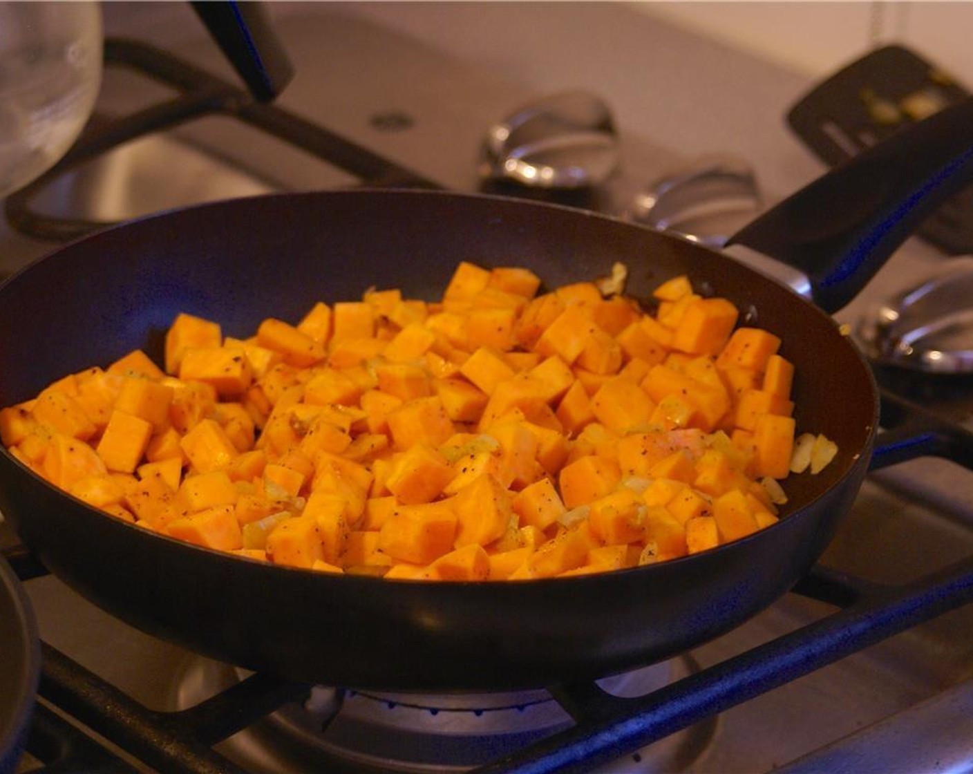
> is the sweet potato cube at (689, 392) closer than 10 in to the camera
no
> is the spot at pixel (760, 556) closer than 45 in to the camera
yes
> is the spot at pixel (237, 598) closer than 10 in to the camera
no
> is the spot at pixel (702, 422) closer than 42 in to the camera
yes
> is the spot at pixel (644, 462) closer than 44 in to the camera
yes
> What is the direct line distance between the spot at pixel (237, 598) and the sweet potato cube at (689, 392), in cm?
18.1 cm
